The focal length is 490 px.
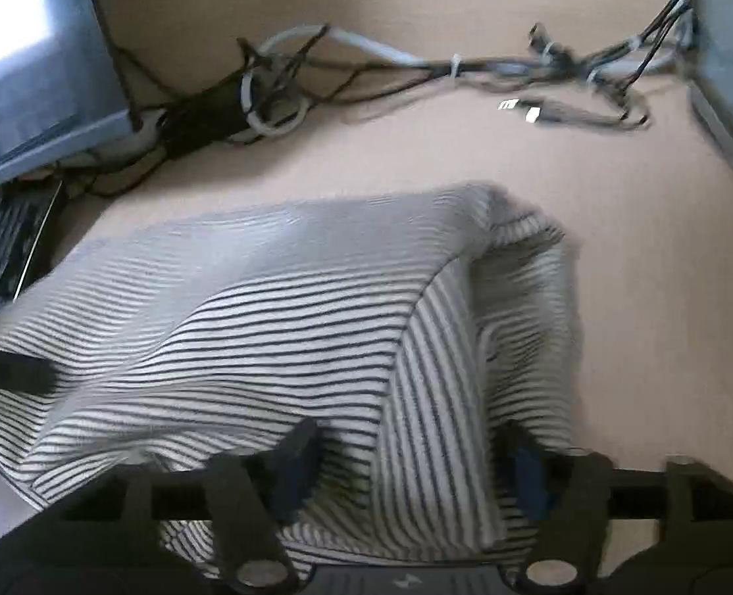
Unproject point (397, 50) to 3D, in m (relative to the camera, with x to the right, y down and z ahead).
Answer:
(0.024, -0.224, 0.409)

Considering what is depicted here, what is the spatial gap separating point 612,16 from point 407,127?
0.695ft

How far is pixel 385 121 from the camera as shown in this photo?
1.257 ft

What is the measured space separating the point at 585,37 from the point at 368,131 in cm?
21.2

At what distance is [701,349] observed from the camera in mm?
181

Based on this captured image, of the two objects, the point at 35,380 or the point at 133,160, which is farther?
the point at 133,160

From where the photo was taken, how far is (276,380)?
12.6 centimetres

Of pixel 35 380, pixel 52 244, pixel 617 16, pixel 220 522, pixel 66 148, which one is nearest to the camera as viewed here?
pixel 220 522

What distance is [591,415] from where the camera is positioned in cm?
17.8

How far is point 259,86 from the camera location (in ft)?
1.23

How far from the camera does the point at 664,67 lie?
0.34 m

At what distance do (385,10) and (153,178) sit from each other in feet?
0.86

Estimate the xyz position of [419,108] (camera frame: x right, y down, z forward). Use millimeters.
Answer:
(42, -157, 387)

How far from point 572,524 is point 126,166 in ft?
1.70

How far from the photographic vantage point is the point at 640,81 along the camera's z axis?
0.34m

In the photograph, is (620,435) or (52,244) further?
(52,244)

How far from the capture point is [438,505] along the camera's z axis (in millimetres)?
106

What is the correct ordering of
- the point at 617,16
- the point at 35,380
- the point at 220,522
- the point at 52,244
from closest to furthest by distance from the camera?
the point at 220,522 < the point at 35,380 < the point at 617,16 < the point at 52,244

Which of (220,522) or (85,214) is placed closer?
(220,522)

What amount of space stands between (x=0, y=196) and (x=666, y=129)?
0.61m

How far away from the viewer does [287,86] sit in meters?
0.40

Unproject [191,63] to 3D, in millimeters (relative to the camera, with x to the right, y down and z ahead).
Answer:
(-184, -240, 446)

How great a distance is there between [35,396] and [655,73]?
1.580ft
